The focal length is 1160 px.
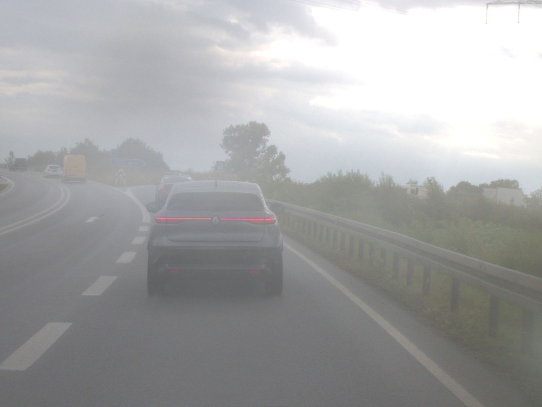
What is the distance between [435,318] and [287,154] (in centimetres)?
260

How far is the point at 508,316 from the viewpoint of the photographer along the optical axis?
1388 cm

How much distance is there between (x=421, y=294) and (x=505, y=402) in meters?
7.54

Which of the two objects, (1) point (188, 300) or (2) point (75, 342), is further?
(1) point (188, 300)

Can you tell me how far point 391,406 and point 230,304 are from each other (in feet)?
19.6

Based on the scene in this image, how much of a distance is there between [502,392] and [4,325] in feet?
18.9

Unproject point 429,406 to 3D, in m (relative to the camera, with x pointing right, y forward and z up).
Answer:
(1.07, 7.82, -1.36)

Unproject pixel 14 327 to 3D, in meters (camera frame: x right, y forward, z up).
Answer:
(-2.69, 12.16, -1.29)

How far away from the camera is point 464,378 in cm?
902

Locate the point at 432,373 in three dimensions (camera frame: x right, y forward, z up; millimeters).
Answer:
(1309, 9405, -1364)

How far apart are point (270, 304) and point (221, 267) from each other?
736 mm

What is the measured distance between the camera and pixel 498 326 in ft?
39.3

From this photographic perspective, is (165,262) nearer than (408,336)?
No

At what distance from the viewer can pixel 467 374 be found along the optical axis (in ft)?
30.2

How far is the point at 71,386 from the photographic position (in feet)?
28.4

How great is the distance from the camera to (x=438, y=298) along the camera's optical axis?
15608 mm

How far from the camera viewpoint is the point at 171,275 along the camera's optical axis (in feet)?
45.1

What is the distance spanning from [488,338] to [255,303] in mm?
3384

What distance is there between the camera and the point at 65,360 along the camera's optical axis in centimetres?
994

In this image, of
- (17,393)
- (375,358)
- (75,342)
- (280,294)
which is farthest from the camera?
(280,294)

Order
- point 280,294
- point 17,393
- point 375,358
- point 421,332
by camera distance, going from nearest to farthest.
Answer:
point 17,393 < point 375,358 < point 421,332 < point 280,294

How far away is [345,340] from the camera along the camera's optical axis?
443 inches

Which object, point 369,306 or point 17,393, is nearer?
point 17,393
